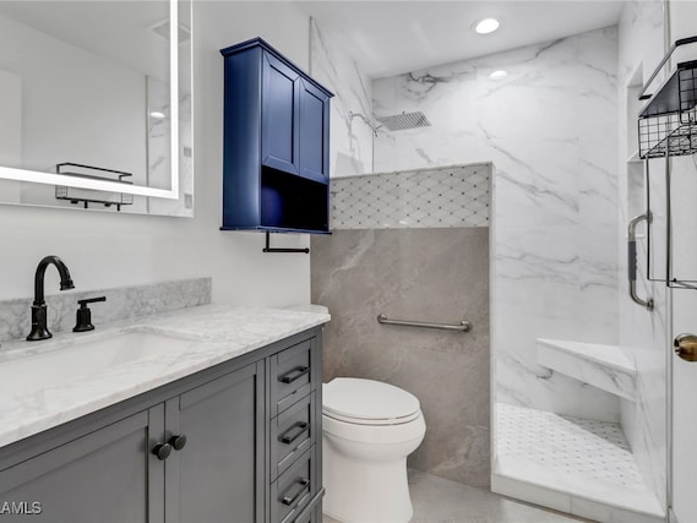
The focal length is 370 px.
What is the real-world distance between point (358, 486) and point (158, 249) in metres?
1.30

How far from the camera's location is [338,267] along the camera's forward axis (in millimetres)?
2178

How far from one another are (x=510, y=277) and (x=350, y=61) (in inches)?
77.7

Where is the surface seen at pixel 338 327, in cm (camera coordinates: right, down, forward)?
(-6, 39, 218)

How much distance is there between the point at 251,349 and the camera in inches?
39.4

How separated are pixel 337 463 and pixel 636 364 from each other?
1690 mm

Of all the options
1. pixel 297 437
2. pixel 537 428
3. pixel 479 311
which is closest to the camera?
pixel 297 437

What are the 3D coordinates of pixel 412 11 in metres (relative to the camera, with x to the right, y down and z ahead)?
(0.39, -1.53, 2.28)

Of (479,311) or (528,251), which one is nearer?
(479,311)

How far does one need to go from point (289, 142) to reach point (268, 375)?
3.63 feet

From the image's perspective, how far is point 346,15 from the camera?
2.31m

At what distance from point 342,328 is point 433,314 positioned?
54 cm

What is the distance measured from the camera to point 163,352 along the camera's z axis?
1.13 metres

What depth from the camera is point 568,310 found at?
2516 mm

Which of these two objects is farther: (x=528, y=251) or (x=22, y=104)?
(x=528, y=251)

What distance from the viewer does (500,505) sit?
1.76m

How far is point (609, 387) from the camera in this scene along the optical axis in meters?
2.12

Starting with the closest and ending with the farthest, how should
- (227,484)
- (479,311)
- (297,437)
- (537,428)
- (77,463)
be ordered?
(77,463), (227,484), (297,437), (479,311), (537,428)

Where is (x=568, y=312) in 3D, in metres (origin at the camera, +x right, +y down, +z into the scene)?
(1.49, 0.35, 2.52)

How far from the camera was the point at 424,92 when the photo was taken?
9.80ft

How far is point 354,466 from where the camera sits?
1649mm

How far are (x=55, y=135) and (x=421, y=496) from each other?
2067 mm
